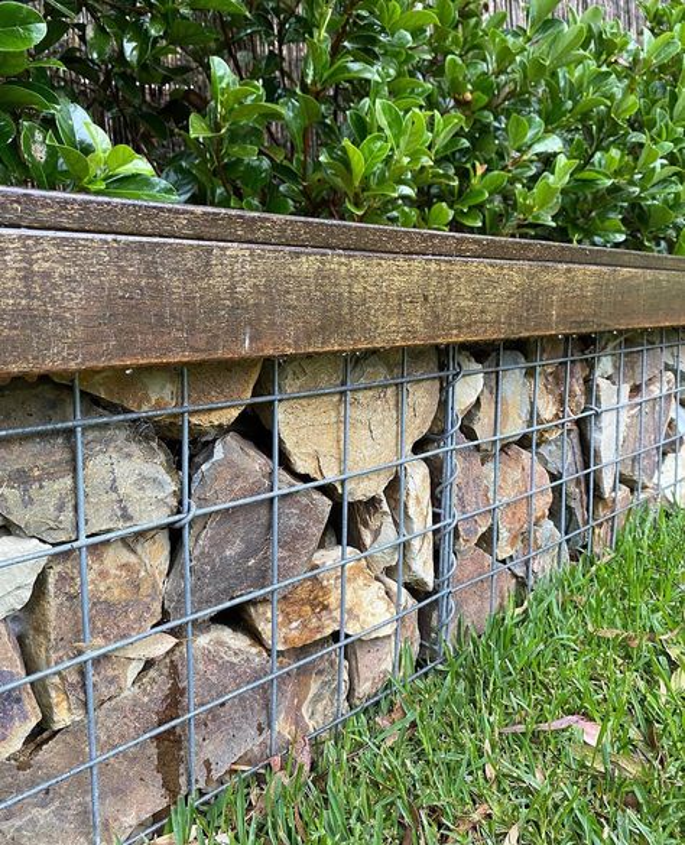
The brown rock at (171, 390) vs point (357, 363): is the first one farther from the camera?
Answer: No
Looking at this photo, what's the depth of the grey rock at (109, 620)?
Answer: 103.8 centimeters
By how much does the camera's distance to point (466, 640) exceed its distance to point (110, 591)?
Answer: 37.0 centimeters
Find out if the vertical wire at (187, 561) is farther than 300 centimeters from the camera
Answer: No
Give me the depth of point (590, 672).
Answer: 134.5 centimeters
